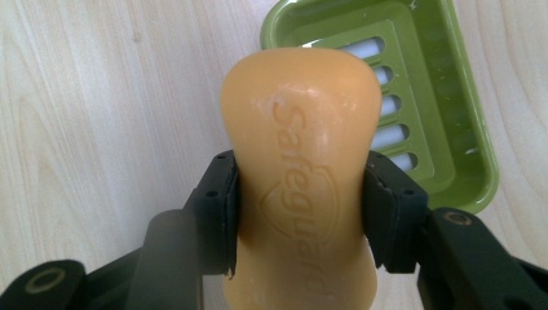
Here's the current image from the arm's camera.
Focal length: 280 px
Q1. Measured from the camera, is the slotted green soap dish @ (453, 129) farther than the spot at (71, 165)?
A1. No.

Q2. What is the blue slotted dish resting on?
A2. The dish is green, not blue; it's on a wood-grain surface.

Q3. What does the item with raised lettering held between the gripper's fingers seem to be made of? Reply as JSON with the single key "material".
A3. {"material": "soap"}

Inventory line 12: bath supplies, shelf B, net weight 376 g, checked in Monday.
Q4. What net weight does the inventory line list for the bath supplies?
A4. 376 g

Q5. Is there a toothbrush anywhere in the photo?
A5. No, there isn't one.

